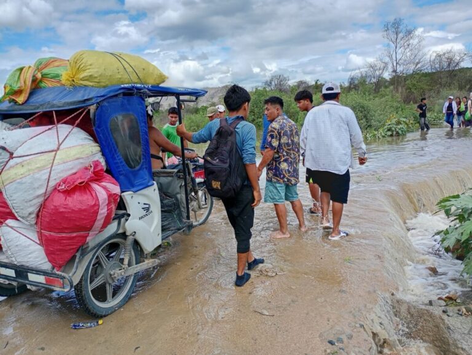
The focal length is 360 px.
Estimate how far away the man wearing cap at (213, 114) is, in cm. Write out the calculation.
Endpoints: (211, 106), (211, 121)
Actual size ≈ 27.3 cm
Apparent size = 121 - 106 = 15 px
Distance from the camera = focal length · actual size / apparent size = 360 · 27.3 / 15 = 655.2 cm
